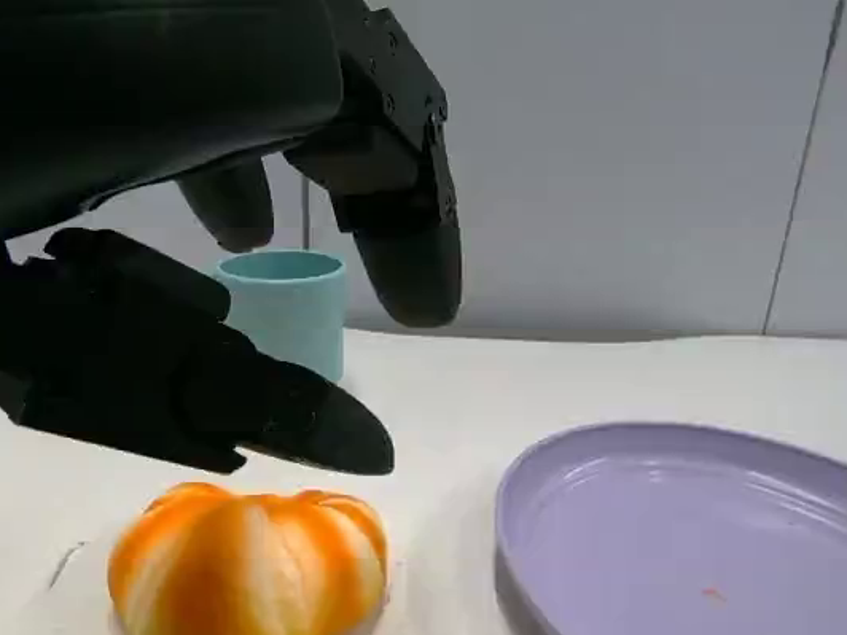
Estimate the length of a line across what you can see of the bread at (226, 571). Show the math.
Physical size ≈ 10.5 cm
Opposite edges: (107, 571), (389, 571)
Size in pixels = 389 − 107 = 282 px
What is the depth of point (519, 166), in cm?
50.1
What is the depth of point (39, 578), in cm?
26.6
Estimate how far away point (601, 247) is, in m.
0.511
